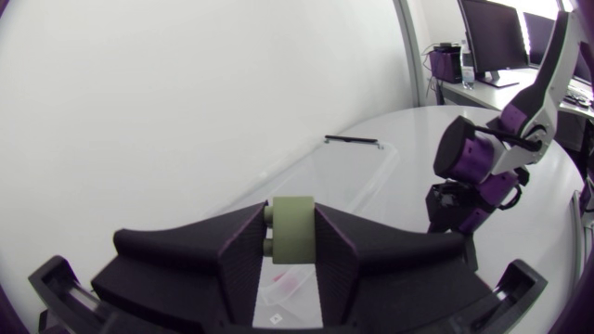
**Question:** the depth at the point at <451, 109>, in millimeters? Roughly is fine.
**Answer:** 697

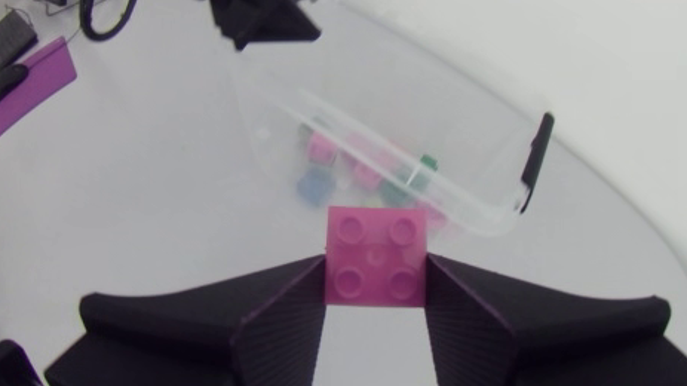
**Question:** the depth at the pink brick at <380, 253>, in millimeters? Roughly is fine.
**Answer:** 100

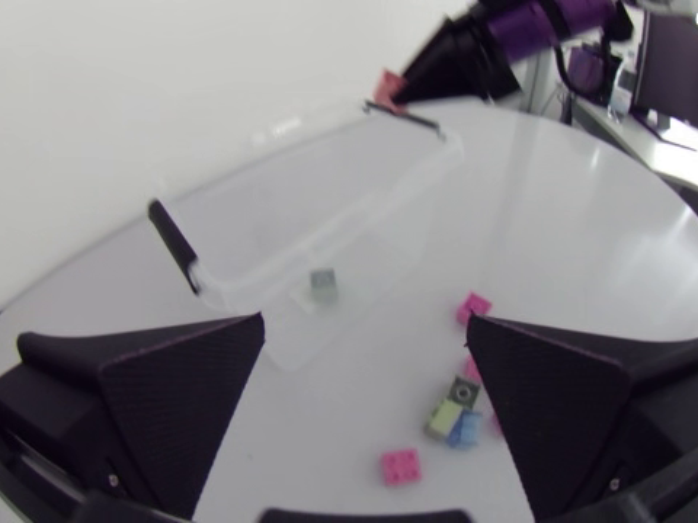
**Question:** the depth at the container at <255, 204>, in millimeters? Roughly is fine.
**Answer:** 378

